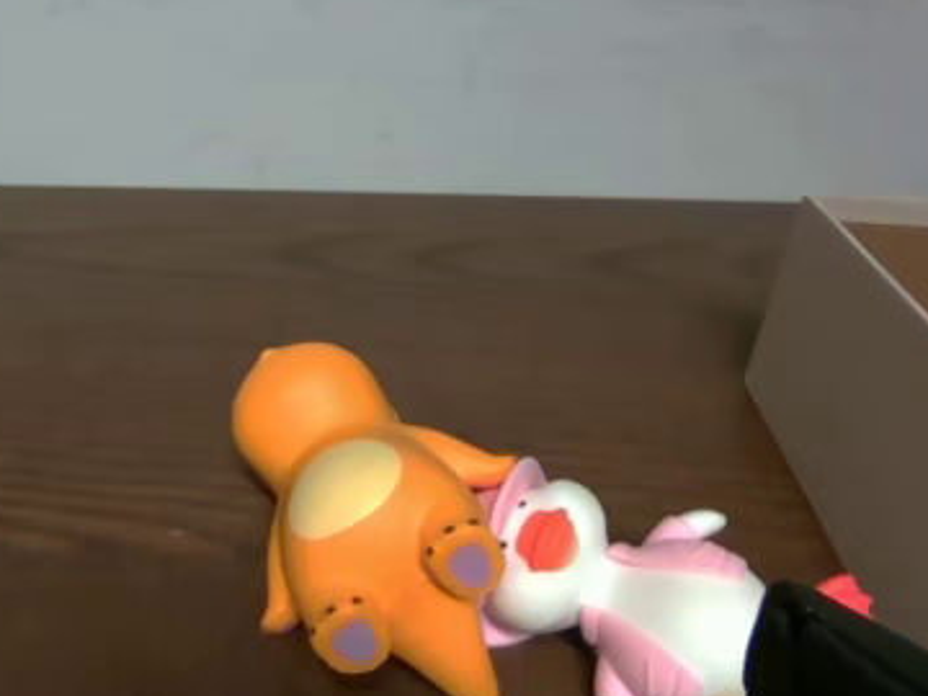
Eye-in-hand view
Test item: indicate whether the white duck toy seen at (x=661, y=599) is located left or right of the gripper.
The white duck toy seen at (x=661, y=599)? right.
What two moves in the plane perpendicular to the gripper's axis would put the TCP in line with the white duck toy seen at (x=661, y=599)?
Shift 99mm right and 115mm down.
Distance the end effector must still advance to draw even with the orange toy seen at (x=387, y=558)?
It's 120mm.
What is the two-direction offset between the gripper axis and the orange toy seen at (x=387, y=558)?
Go 14mm right and 95mm down.
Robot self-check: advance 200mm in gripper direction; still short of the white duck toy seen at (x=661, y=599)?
No.
